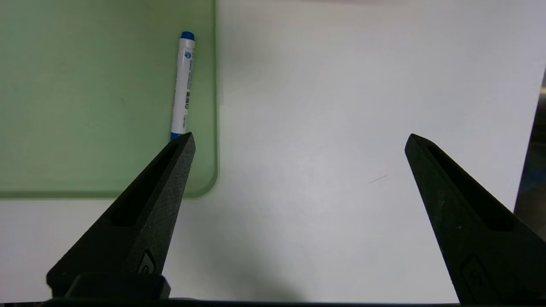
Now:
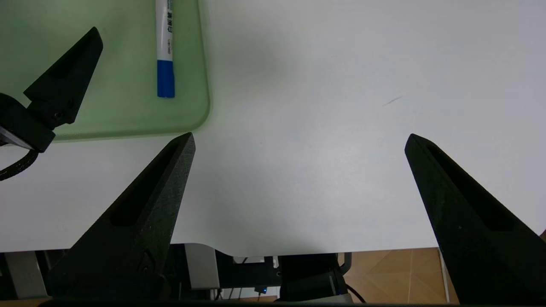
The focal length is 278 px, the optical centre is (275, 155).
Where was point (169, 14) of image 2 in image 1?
[188, 93]
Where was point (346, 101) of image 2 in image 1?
[339, 176]
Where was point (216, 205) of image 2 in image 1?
[214, 262]
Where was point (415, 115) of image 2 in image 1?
[396, 191]
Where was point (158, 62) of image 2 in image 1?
[173, 135]
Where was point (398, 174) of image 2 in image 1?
[380, 239]
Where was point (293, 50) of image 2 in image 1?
[296, 130]
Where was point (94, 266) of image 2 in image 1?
on the gripper
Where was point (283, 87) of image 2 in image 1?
[285, 161]
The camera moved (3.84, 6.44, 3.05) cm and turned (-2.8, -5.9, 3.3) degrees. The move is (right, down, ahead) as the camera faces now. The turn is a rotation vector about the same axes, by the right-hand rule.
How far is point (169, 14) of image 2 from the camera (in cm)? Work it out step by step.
In image 1: (188, 93)
Lens distortion: small
Without the rotation = (188, 93) rotated by (2.8, 5.9, -3.3) degrees = (214, 85)
Shift in y = 85 - 14 = 71 px
Pixels from centre = 85 - 155 = -70 px
Depth = (focal length * move down - pixels from centre * move ahead) / shift = (278 * 6.44 - (-70) * 3.05) / 71 = (1790.32 - (-213.5)) / 71 = 2003.82 / 71 = 28.2 cm
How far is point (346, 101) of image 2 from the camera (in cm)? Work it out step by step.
In image 1: (339, 176)
Lens distortion: small
Without the rotation = (339, 176) rotated by (2.8, 5.9, -3.3) degrees = (371, 158)
Shift in y = 158 - 101 = 57 px
Pixels from centre = 158 - 155 = 3 px
Depth = (focal length * move down - pixels from centre * move ahead) / shift = (278 * 6.44 - 3 * 3.05) / 57 = (1790.32 - 9.15) / 57 = 1781.17 / 57 = 31.2 cm
